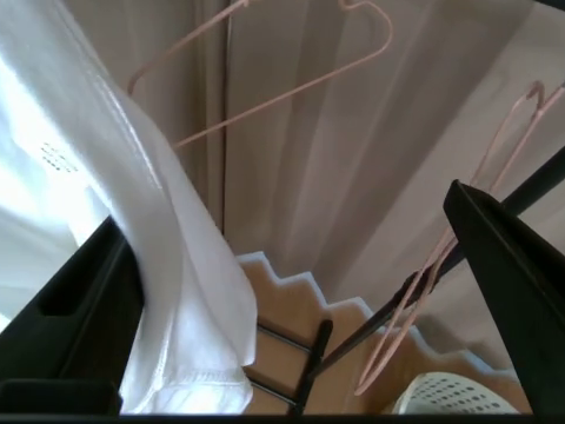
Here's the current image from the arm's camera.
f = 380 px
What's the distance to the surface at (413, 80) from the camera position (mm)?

613

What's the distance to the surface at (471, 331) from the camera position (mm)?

1140

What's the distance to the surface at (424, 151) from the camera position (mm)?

680

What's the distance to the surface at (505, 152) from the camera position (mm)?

664

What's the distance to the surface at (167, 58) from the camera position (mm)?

775

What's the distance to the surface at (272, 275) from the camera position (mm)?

1393

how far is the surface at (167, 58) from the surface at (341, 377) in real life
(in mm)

1052

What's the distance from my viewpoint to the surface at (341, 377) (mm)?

1241

